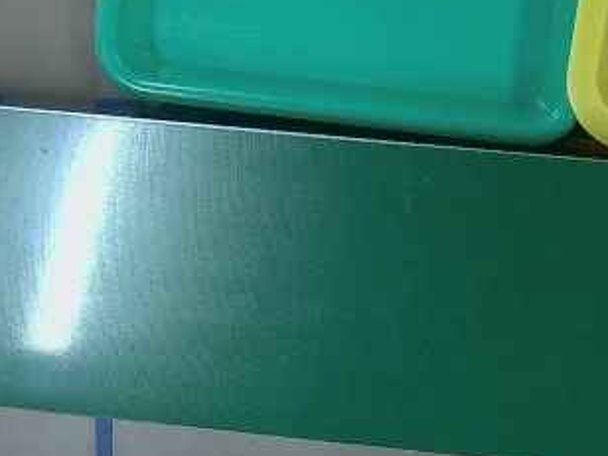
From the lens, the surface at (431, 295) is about 0.432 metres away.
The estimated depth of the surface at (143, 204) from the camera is 0.450 metres.
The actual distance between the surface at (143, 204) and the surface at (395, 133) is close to 0.136 metres.
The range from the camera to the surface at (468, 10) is 0.485 metres.
